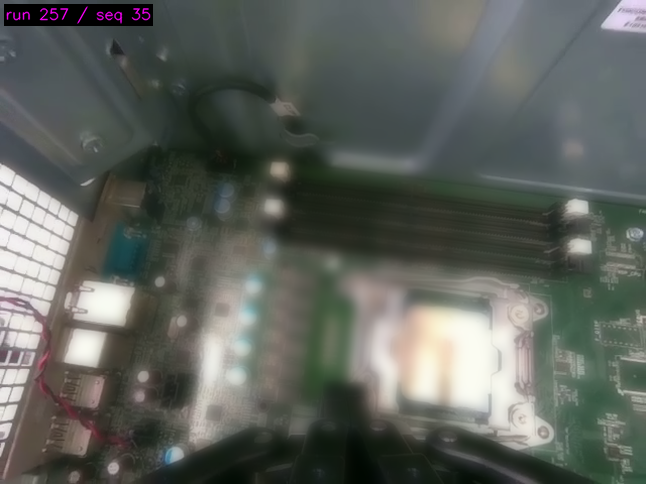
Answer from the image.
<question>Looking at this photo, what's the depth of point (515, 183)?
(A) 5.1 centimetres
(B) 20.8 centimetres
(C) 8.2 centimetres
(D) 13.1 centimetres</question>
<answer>B</answer>
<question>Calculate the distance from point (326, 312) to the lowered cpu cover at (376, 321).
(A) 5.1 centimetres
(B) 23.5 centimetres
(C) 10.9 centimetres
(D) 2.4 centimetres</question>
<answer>D</answer>
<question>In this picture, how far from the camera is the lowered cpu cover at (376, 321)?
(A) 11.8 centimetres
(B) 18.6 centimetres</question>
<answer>B</answer>
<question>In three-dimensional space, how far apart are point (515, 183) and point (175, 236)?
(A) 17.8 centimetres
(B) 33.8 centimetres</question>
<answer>A</answer>
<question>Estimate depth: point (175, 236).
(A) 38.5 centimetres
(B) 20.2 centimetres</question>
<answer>B</answer>
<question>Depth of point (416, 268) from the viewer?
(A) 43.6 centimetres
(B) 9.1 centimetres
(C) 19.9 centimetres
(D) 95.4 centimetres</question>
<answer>C</answer>
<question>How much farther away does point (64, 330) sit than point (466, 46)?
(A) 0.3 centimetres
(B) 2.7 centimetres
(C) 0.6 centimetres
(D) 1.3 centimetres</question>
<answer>B</answer>
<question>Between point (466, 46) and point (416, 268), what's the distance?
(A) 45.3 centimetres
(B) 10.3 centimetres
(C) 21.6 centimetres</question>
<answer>B</answer>
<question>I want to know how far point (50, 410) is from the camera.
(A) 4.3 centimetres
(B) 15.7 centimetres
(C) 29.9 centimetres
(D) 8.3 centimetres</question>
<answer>B</answer>
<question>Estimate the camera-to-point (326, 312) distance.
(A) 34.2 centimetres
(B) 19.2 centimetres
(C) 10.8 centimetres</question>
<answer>B</answer>
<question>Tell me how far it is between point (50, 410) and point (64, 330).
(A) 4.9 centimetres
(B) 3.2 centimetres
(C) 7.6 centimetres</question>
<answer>B</answer>
